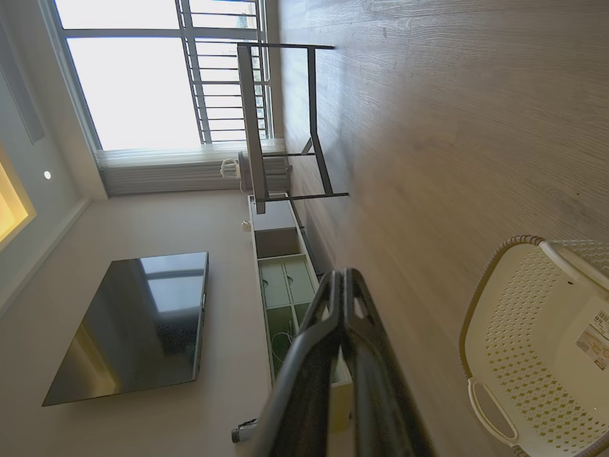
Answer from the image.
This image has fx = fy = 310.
Comparing pixel 114,148 and pixel 585,78, the more distant object is pixel 114,148.
The distance from the camera to pixel 234,238 comes out to 2.98 m.
From the viewpoint of this photo, pixel 194,308 is 2.11 m away.
